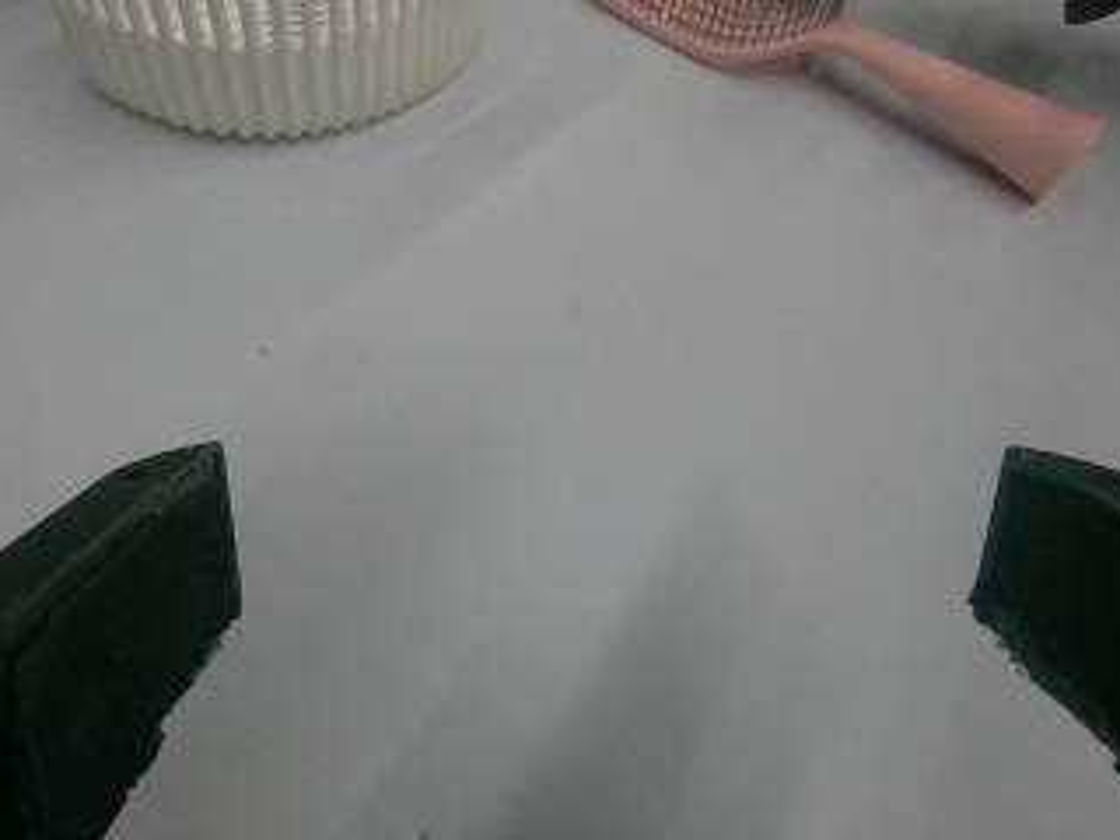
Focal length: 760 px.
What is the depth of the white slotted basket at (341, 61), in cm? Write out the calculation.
Physical size ≈ 11.8 cm
Edge pixels: (85, 68), (460, 68)
Size in the image = 460 - 85 = 375 px
Distance from the camera = focal length · physical size / size in the image = 760 · 11.8 / 375 = 23.9 cm
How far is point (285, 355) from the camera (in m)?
0.19
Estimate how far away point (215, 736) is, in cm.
13.6
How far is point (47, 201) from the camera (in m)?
0.21
